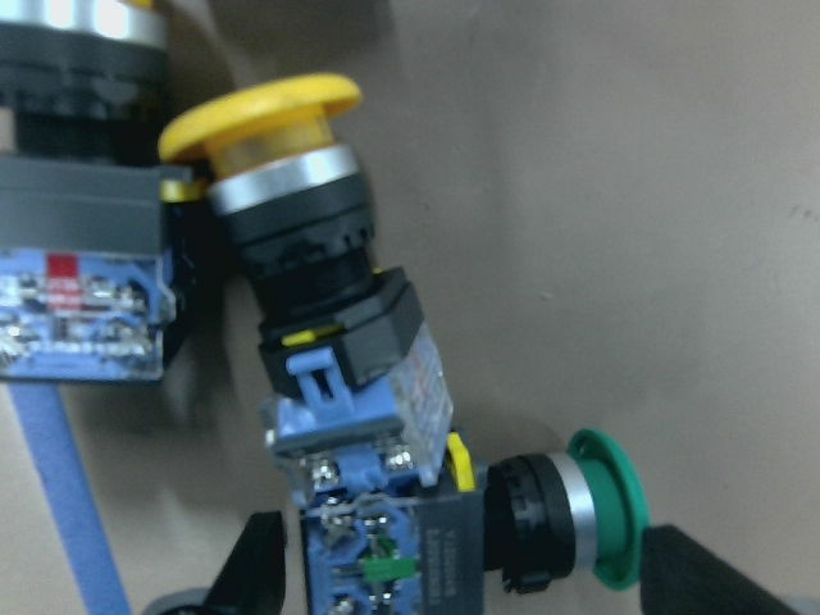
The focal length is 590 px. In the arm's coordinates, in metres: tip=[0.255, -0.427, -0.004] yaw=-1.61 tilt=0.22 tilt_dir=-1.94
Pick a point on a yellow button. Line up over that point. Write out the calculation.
Yellow button: at (277, 110)
Going straight down, the gripper lands at: (459, 522)
Error right in the picture ≈ -0.041 m
Error up in the picture ≈ 0.100 m
Picture right, in the arm's axes = (cos(yaw), sin(yaw)) = (cos(-1.61), sin(-1.61)) = (-0.039, -0.999)
Picture up, in the arm's axes = (-sin(yaw), cos(yaw)) = (0.999, -0.039)
Move = error right * picture right + error up * picture up = -0.041 * (-0.039, -0.999) + 0.100 * (0.999, -0.039) = (0.101, 0.037) m
Target = tip + move = (0.255, -0.427) + (0.101, 0.037) = (0.356, -0.390) m
Length of the move = sqrt(0.101^2 + 0.037^2) = 0.108 m
Lined up before moving (within 0.02 m)? 0.108 >= 0.02, so no
